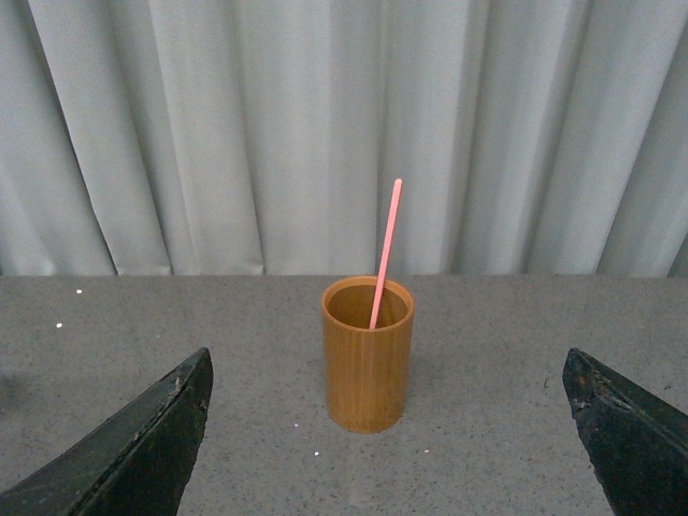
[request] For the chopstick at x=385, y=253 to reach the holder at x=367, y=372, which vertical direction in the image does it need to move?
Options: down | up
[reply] down
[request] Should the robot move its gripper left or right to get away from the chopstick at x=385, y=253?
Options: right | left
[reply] left
